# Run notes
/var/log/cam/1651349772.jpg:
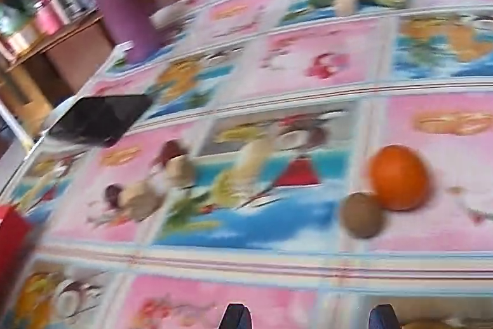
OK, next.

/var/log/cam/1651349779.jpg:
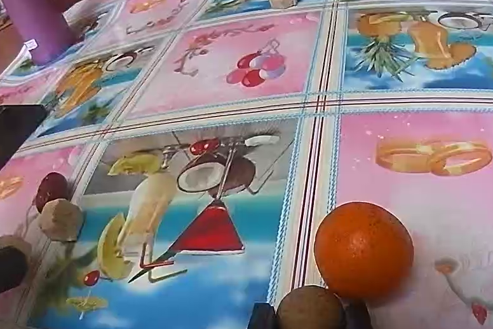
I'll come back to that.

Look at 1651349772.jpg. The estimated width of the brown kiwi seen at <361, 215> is 2.2 centimetres.
